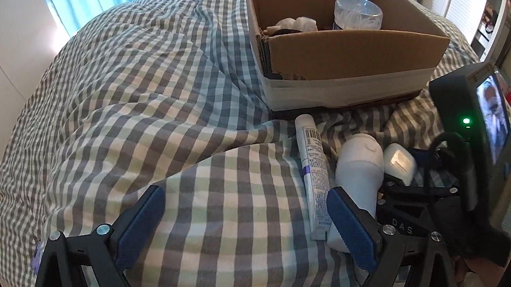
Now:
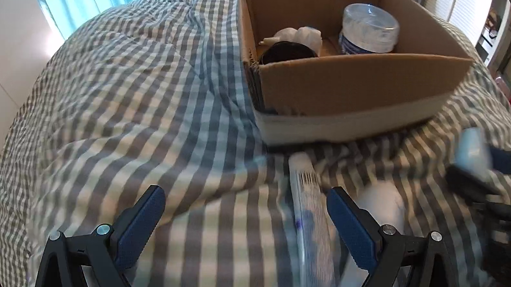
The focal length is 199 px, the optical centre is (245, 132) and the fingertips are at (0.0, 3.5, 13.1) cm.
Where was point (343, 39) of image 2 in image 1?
[336, 27]
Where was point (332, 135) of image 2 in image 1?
[328, 101]
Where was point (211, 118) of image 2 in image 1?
[224, 91]
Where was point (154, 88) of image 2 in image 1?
[172, 67]
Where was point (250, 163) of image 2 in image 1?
[259, 126]
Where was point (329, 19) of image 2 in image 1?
[324, 11]
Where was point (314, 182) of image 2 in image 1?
[318, 138]
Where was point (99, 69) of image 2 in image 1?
[120, 52]
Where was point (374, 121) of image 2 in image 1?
[363, 89]
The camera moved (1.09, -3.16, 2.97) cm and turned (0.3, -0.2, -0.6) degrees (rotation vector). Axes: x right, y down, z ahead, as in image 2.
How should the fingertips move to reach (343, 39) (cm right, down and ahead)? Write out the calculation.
In image 1: (336, 27)
Lens distortion: too large to triangulate
Depth ≈ 17.8 cm
Right of the camera ≈ 10.5 cm
Down from the camera ≈ -10.0 cm
Offset = (right, down, depth) - fingertips = (10.5, -10.0, 17.8) - (0.0, 3.5, 13.1) = (10.5, -13.5, 4.7) cm
Between the fingers? no
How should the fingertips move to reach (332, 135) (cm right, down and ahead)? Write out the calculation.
In image 1: (328, 101)
Lens distortion: too large to triangulate
Depth ≈ 15.4 cm
Right of the camera ≈ 7.2 cm
Down from the camera ≈ 0.3 cm
Offset = (right, down, depth) - fingertips = (7.2, 0.3, 15.4) - (0.0, 3.5, 13.1) = (7.2, -3.2, 2.3) cm
Between the fingers? no
